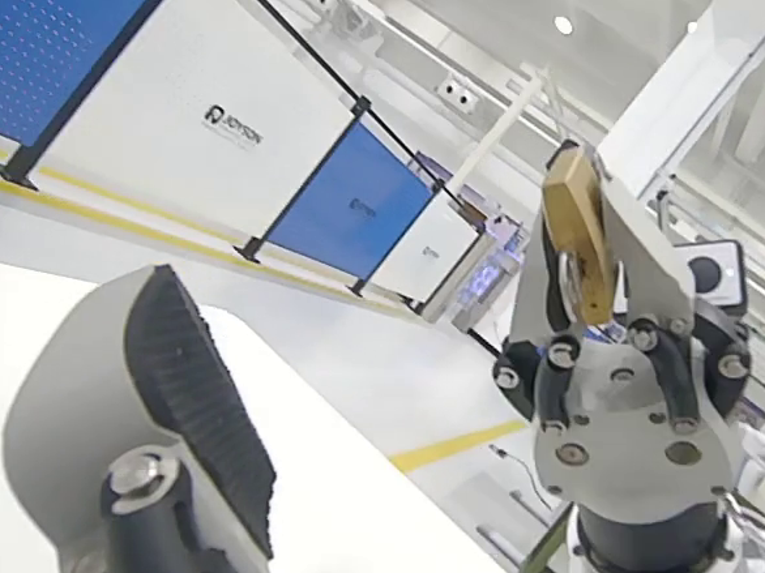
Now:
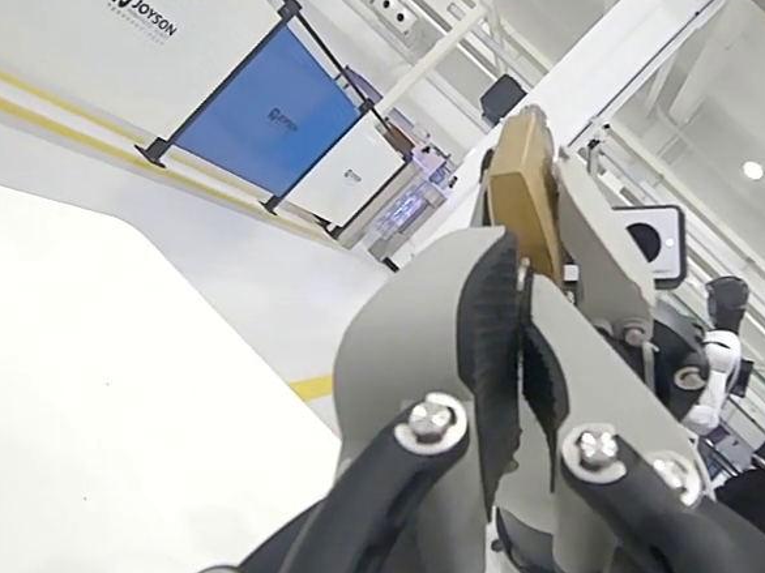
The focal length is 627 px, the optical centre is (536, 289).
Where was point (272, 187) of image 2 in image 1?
[357, 271]
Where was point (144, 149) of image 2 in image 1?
[241, 248]
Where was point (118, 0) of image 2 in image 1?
[210, 118]
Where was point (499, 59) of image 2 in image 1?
[560, 126]
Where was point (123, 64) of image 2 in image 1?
[218, 174]
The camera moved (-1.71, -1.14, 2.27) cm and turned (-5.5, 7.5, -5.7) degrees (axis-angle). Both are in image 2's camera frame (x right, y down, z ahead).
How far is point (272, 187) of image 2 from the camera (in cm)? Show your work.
In image 1: (357, 271)
Lens distortion: small
Without the rotation = (357, 271) rotated by (5.5, -7.5, 5.7) degrees = (268, 185)
Parallax in x = 268 − 272 = -4 px, too small to triangulate
Estimated depth ≈ 471.3 cm
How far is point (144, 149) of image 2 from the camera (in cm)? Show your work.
In image 1: (241, 248)
Lens distortion: too large to triangulate
Estimated depth ≈ 335.2 cm
